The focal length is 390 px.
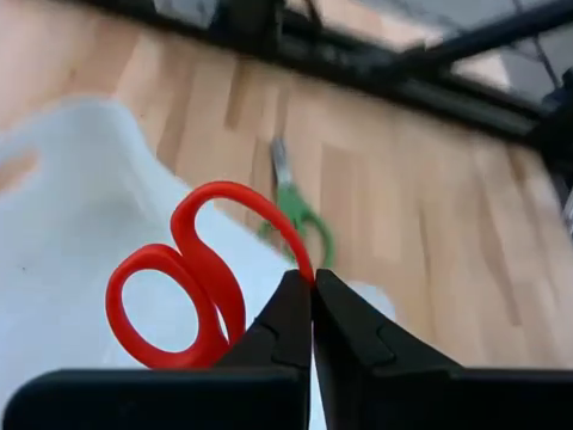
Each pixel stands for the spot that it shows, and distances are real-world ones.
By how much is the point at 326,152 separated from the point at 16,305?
0.828ft

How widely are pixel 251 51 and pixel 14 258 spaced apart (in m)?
0.274

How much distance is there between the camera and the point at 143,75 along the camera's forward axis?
1.045ft

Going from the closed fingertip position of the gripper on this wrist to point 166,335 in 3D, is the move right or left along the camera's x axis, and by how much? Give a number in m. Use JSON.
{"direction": "left", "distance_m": 0.075}

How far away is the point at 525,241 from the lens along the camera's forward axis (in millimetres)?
370

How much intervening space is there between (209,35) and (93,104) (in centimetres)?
20.3

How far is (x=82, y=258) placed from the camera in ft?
0.715

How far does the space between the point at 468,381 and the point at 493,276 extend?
0.340m

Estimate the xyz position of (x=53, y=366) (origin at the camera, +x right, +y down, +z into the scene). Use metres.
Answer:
(-0.118, 0.076, 0.189)

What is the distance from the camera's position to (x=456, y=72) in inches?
18.14

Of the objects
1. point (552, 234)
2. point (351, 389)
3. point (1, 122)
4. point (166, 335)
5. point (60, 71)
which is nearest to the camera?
point (351, 389)

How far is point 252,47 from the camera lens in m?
0.368

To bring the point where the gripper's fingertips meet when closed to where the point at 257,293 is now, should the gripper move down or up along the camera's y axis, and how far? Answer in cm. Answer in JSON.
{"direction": "down", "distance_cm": 2.4}

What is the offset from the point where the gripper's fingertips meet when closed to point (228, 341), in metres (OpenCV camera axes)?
(-0.022, 0.013, -0.008)

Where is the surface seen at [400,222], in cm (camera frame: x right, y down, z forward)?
(9.6, 0.7, 32.9)

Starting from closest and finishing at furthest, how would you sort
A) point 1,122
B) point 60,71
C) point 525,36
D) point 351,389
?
1. point 351,389
2. point 1,122
3. point 60,71
4. point 525,36

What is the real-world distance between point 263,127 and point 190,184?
9.1 centimetres

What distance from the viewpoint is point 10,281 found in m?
0.194

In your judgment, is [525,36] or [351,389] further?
[525,36]

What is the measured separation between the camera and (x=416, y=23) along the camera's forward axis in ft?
1.704

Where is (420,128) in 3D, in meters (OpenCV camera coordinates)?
(0.140, -0.091, 0.410)

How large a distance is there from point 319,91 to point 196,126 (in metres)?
0.139

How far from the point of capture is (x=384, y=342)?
6.6 cm

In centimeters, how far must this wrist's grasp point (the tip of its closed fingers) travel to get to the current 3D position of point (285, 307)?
3.0

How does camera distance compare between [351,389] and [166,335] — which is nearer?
[351,389]

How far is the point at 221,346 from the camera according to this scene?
10.3 cm
